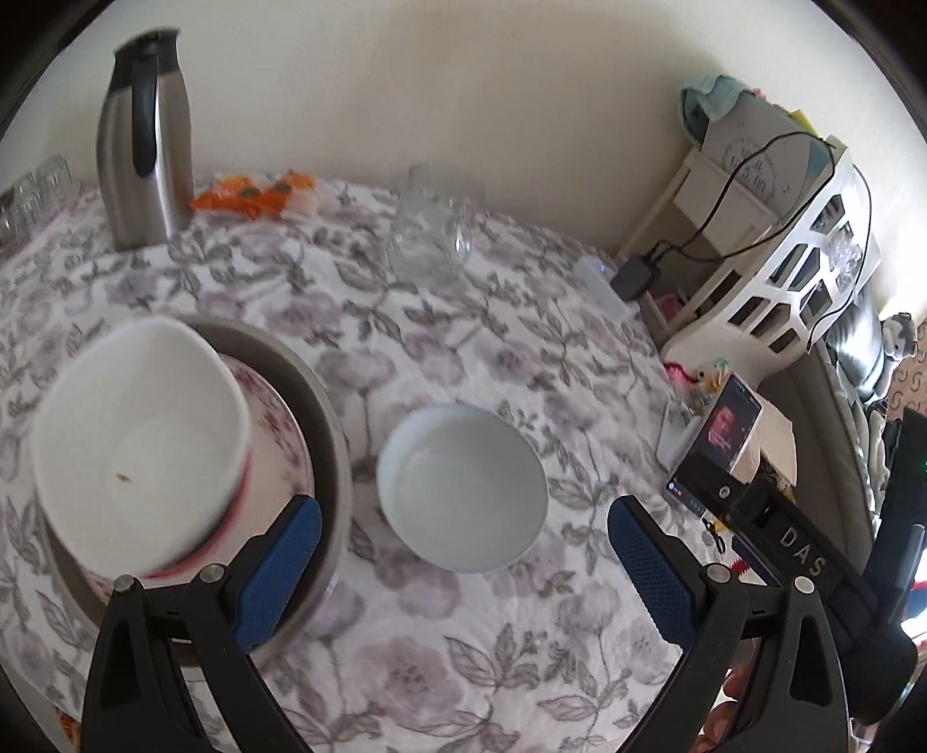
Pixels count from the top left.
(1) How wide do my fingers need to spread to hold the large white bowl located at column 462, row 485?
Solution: 11.4 centimeters
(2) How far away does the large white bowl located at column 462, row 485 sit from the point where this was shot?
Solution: 24.7 centimeters
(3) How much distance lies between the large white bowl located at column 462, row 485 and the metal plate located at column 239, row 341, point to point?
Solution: 18.6 centimeters
